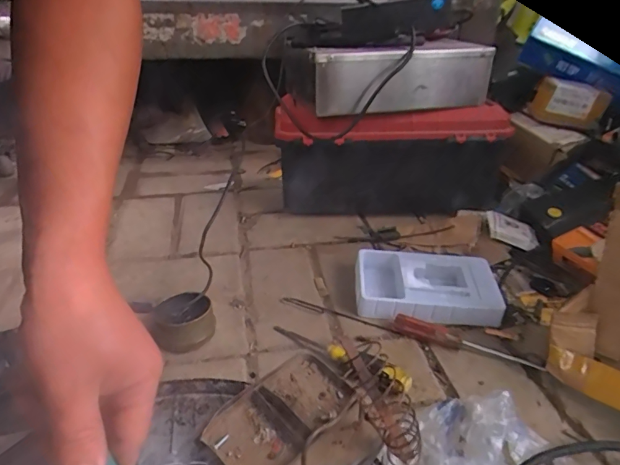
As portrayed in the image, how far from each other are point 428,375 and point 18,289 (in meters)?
0.531

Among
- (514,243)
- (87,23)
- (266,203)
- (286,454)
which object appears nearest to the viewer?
(87,23)

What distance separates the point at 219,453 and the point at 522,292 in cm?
46.1

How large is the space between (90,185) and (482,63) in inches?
24.03

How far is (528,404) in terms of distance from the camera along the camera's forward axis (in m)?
0.443

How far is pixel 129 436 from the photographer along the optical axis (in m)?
0.257

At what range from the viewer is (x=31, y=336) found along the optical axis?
0.236 metres

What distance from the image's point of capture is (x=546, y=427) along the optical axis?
42.4cm

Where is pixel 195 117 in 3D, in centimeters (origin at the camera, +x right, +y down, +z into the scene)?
(-25.9, -26.0, 100.1)

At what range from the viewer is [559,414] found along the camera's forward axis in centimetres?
43.1

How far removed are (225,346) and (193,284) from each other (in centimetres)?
12.8

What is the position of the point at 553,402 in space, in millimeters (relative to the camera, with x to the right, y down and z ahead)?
(249, 174, 454)

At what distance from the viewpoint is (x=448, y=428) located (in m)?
0.373

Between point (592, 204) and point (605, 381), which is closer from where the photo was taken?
point (605, 381)

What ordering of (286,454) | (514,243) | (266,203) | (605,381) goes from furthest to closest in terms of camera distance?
(266,203)
(514,243)
(605,381)
(286,454)

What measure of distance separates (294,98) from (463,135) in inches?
10.83

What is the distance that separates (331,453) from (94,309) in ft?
0.599

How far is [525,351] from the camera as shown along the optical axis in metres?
0.514

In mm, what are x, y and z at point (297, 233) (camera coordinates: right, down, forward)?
(-20, 1, 701)

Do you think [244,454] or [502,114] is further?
[502,114]

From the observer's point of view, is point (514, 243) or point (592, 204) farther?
point (592, 204)

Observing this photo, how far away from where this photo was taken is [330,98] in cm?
62.1

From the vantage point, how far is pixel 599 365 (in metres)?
0.437
